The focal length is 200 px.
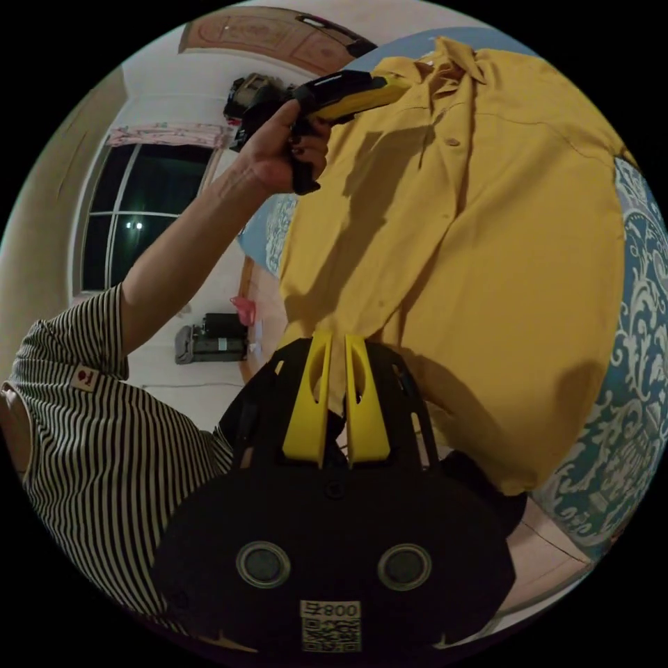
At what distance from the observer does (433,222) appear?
8.76 inches

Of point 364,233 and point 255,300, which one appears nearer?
point 364,233

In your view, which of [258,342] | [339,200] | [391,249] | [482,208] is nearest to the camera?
[482,208]

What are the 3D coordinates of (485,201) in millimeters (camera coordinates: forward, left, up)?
(165, -187, 173)

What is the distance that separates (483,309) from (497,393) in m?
0.10

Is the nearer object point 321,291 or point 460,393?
point 460,393

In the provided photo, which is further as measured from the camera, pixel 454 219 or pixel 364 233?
pixel 364 233

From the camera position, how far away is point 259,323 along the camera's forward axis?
3.04 metres

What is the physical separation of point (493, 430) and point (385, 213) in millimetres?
363

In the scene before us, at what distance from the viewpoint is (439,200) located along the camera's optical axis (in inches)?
8.30

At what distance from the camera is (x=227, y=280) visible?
3.60m

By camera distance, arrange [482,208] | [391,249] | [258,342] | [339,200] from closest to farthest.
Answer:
[482,208]
[391,249]
[339,200]
[258,342]

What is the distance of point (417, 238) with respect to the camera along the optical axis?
0.802ft

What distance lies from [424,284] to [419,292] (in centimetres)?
1.3

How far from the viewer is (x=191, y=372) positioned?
272.7 cm

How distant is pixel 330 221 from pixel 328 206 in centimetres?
5.8

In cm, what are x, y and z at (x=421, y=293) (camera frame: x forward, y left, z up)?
(24.7, -11.6, 6.2)

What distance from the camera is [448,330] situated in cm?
21.9

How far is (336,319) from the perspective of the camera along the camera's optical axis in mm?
365

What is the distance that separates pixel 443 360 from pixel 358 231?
0.936ft

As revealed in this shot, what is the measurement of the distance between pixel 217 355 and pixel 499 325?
3.71 meters

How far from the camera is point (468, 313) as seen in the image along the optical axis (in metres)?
0.20

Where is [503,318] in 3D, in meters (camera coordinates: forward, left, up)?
(0.168, -0.184, 0.023)
